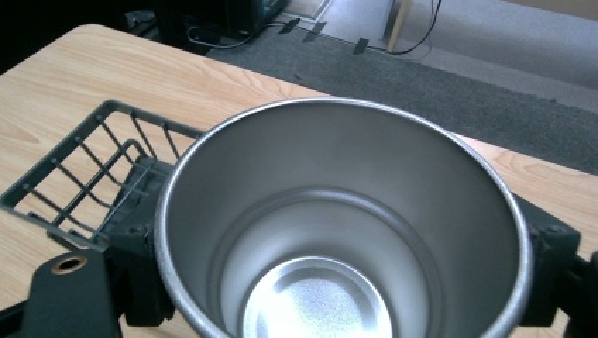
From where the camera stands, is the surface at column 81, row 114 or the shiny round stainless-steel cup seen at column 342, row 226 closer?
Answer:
shiny round stainless-steel cup seen at column 342, row 226
